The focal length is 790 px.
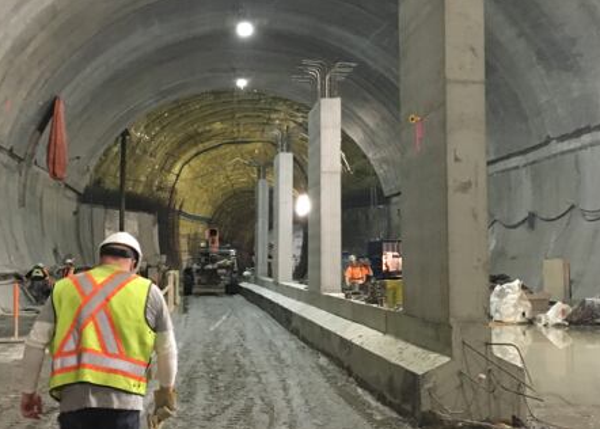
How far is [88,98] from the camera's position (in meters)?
22.8

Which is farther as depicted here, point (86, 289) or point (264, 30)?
point (264, 30)

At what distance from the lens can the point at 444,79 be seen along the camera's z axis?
7.09 m

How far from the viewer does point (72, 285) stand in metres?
3.44

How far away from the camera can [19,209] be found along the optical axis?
2103cm

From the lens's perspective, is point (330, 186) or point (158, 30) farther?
point (158, 30)

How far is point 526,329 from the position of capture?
580 inches

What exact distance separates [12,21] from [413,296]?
1023cm

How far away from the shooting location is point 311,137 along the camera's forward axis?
1805cm

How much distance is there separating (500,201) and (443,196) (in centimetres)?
1535

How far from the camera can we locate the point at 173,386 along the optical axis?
11.6 ft

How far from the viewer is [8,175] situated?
1994cm

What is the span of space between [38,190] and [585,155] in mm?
14848

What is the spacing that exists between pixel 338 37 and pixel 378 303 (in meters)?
8.87

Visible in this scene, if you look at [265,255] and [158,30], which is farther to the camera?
[265,255]

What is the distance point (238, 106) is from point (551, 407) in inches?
1103

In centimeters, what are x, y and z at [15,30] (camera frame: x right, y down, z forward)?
(-536, -348, 1513)

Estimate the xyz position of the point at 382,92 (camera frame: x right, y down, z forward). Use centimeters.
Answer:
(261, -386, 2493)

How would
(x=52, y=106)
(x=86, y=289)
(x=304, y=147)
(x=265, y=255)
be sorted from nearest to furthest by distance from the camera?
(x=86, y=289)
(x=52, y=106)
(x=265, y=255)
(x=304, y=147)

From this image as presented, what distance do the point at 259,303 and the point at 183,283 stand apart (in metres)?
6.38

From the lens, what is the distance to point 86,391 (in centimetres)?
331

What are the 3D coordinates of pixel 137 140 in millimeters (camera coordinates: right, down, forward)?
(-6403, -2945, 31671)

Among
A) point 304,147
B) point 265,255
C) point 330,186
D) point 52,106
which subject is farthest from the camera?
point 304,147
